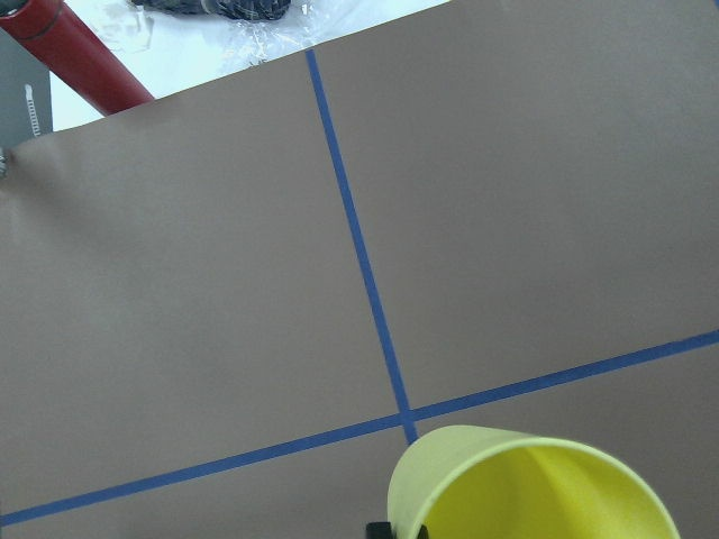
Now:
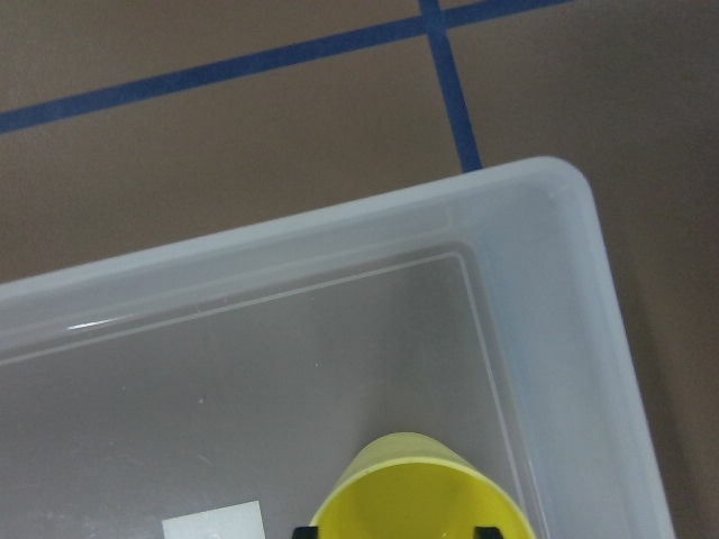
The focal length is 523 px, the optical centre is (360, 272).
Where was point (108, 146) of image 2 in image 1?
[225, 491]
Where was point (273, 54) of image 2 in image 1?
[314, 436]
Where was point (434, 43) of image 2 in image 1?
[405, 429]
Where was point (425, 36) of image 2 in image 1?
[401, 426]
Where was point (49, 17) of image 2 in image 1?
[200, 415]
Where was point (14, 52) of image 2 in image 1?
[181, 434]
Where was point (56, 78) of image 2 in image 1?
[201, 450]
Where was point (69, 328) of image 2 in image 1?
out of view
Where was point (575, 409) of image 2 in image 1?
out of view
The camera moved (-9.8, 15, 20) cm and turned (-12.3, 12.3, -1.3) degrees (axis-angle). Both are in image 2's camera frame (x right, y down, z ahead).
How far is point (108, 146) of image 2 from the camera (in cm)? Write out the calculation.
Same point in image 1: (225, 491)
Lens distortion: small
Without the rotation = (225, 491) rotated by (12.3, -12.3, 1.3) degrees = (106, 376)
Parallax in y = 376 - 146 = 230 px
Pixels from centre = 376 - 272 = 104 px
Depth = (focal length × move down - pixels from centre × move ahead) / parallax = (523 × 15 - 104 × 20) / 230 = (7845 - 2080) / 230 = 5765 / 230 = 25.1 cm
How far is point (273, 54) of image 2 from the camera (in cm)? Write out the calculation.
Same point in image 1: (314, 436)
Lens distortion: small
Without the rotation = (314, 436) rotated by (12.3, -12.3, 1.3) degrees = (199, 320)
Parallax in y = 320 - 54 = 266 px
Pixels from centre = 320 - 272 = 48 px
Depth = (focal length × move down - pixels from centre × move ahead) / parallax = (523 × 15 - 48 × 20) / 266 = (7845 - 960) / 266 = 6885 / 266 = 25.9 cm
